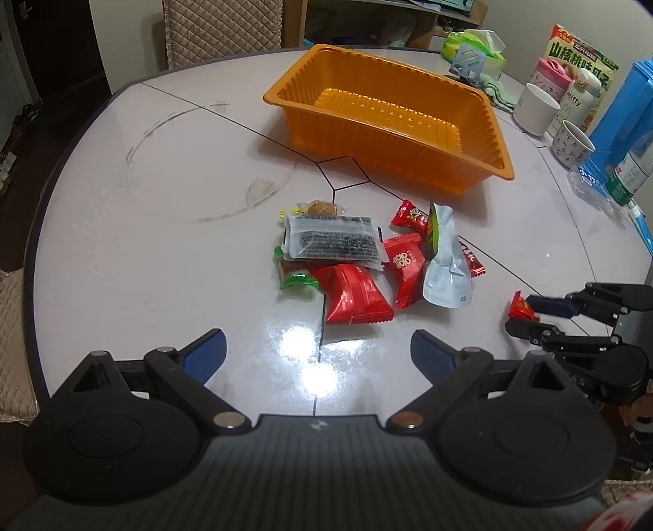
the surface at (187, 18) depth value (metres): 0.720
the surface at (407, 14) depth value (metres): 0.973
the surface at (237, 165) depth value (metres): 0.315
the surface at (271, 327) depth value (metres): 0.229
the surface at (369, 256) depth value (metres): 0.245
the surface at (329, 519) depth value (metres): 0.034
